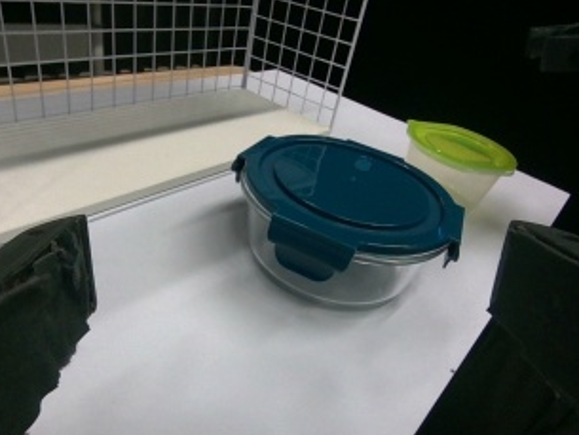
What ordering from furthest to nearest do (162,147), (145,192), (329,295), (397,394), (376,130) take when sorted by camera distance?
(376,130)
(162,147)
(145,192)
(329,295)
(397,394)

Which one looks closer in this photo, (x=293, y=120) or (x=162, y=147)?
(x=162, y=147)

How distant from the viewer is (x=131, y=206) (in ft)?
1.05

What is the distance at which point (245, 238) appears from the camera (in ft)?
1.05

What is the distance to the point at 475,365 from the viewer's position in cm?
26.6

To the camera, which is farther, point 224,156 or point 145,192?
point 224,156

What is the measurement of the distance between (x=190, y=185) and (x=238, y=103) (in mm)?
203

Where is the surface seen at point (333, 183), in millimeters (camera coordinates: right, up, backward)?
(29, 23, -283)

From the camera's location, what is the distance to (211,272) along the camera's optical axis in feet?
0.92

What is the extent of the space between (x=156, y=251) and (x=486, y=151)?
1.100ft

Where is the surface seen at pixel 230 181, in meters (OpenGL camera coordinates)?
(-0.057, 0.034, -0.389)

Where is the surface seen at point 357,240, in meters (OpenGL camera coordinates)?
(0.037, -0.013, -0.231)

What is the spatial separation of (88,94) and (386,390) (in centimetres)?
45.9

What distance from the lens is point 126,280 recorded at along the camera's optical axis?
0.841 ft

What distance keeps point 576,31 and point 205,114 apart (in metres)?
0.35

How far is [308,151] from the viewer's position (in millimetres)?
319

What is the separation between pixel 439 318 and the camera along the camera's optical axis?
297 millimetres

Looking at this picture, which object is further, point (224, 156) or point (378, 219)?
point (224, 156)

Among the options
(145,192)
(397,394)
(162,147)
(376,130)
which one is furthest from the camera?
(376,130)

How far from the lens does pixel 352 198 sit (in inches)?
10.66

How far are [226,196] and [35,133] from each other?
7.27 inches

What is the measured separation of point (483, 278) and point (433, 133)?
0.17 m

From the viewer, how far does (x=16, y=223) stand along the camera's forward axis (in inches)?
10.15
